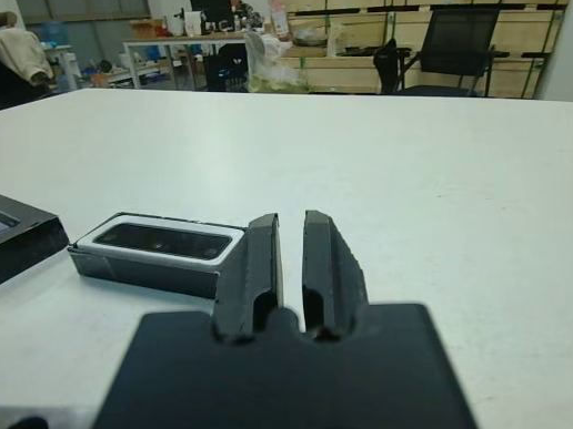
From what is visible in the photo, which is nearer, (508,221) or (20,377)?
(20,377)

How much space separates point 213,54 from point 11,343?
151.12 inches

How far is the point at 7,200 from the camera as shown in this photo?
10.44 inches

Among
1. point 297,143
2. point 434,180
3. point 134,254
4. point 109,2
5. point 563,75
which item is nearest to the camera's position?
point 134,254

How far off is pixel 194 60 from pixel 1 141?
3.715 m

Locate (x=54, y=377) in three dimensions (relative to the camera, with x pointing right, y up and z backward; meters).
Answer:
(-0.110, -0.077, -0.153)

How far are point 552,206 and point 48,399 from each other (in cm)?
35.8

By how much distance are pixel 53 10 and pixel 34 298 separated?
4.535 m

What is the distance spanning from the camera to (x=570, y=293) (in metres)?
0.183

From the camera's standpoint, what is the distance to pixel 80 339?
0.172 metres

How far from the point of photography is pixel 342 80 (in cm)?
254.1

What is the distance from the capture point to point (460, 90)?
2.049 m

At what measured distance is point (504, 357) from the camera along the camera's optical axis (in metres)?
0.150

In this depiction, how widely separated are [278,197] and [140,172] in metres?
0.170

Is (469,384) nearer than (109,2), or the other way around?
(469,384)

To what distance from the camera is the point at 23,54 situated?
172.7 centimetres

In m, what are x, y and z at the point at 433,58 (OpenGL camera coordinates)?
(0.943, 1.001, -2.155)

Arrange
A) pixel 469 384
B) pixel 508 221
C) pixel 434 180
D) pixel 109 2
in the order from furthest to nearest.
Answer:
pixel 109 2, pixel 434 180, pixel 508 221, pixel 469 384

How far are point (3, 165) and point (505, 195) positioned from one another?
556 millimetres

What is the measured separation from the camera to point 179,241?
0.685 feet

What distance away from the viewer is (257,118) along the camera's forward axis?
54.0cm

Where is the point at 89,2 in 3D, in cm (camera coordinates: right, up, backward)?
(-217.3, 233.6, -377.1)

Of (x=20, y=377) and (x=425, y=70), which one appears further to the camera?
(x=425, y=70)
